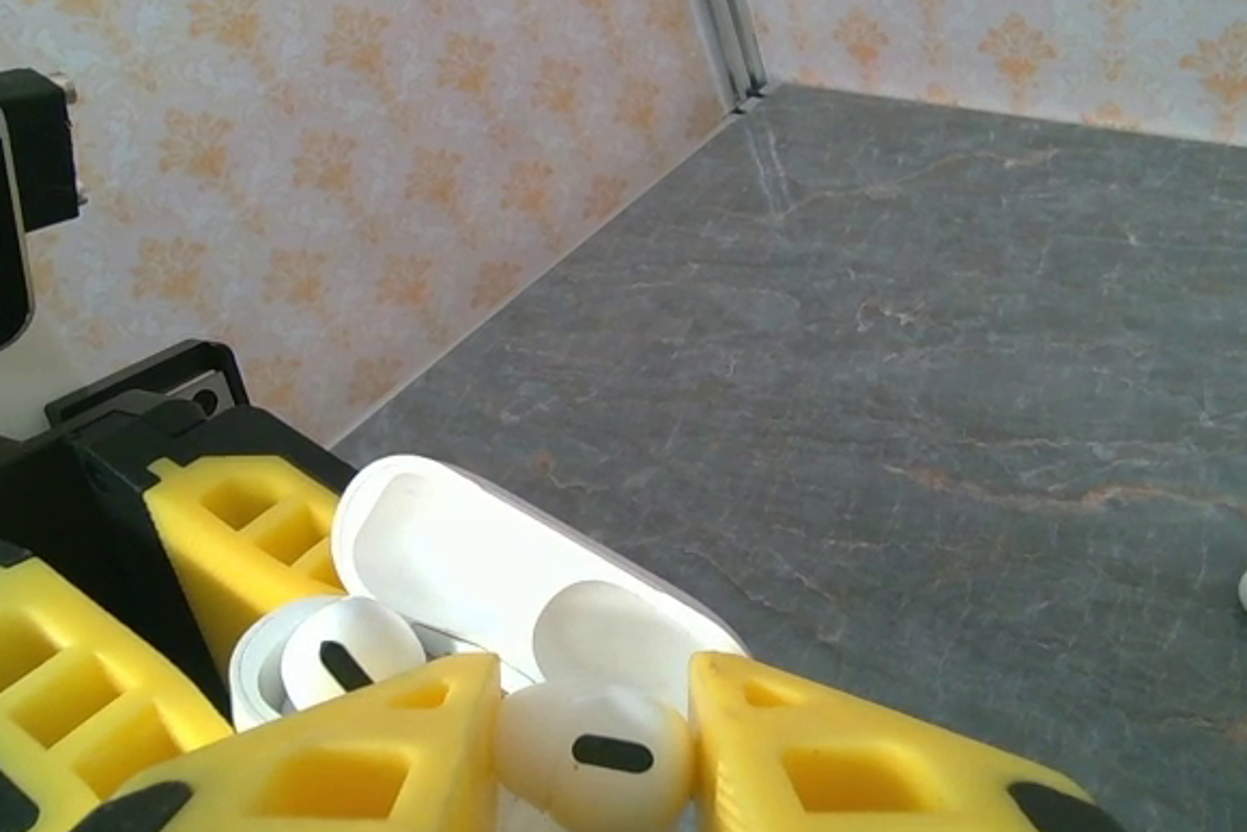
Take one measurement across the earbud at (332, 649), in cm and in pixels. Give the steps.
Actual span ≈ 1.5 cm
Edge pixels: (281, 669), (406, 623)
Apparent span = √((406 - 281)² + (669 - 623)²) = 133 px
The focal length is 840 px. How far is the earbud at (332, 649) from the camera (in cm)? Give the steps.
Distance from the camera = focal length × actual span / apparent span = 840 × 1.5 / 133 = 9.5 cm
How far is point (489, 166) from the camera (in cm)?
74.7
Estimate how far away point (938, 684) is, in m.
0.36
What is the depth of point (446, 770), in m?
0.07
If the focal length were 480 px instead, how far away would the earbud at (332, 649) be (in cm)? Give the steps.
Distance from the camera = focal length × actual span / apparent span = 480 × 1.5 / 133 = 5.4 cm
